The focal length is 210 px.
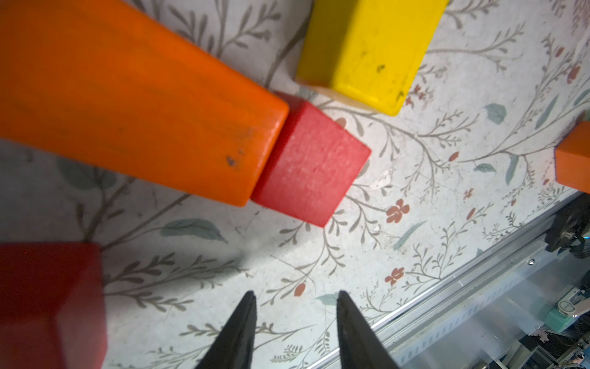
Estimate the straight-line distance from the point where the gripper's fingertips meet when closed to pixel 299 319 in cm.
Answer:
5.5

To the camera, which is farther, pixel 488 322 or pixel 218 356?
pixel 488 322

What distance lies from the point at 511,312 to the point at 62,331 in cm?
56.5

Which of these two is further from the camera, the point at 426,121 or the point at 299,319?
the point at 299,319

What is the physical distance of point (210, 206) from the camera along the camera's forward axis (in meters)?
0.083

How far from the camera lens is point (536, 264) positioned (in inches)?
11.23

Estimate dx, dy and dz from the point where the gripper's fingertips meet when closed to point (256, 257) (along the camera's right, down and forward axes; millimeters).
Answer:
(-19, -16, 8)

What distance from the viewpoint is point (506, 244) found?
0.226 m

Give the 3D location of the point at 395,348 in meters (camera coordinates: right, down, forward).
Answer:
(0.111, 0.171, 0.229)

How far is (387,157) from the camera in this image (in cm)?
10.8

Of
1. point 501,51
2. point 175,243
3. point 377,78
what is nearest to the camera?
point 377,78

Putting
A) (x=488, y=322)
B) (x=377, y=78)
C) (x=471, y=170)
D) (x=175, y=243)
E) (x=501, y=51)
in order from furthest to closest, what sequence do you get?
(x=488, y=322) > (x=471, y=170) > (x=501, y=51) > (x=175, y=243) > (x=377, y=78)

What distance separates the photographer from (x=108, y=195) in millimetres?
69

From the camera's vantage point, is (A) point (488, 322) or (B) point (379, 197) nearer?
(B) point (379, 197)

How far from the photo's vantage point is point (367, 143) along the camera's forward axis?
0.327ft

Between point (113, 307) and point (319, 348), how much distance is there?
0.144 metres

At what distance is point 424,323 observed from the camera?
22.9 centimetres

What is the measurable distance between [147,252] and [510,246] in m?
0.341

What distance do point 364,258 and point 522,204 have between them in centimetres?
18.3

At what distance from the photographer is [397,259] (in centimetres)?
15.3

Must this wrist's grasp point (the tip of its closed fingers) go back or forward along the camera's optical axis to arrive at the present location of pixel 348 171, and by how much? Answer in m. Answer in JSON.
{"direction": "back", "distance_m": 0.030}

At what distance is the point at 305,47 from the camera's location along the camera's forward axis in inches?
2.71

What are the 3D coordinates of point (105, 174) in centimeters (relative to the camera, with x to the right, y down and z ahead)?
(-6.1, -0.3, 6.6)

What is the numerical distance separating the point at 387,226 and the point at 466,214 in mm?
85

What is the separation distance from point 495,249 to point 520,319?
372 millimetres

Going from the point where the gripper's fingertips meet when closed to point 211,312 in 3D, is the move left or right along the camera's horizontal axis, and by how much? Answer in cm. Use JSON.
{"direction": "left", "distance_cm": 4.4}

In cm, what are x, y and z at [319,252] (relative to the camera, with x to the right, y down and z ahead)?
(1.4, 3.7, 11.9)
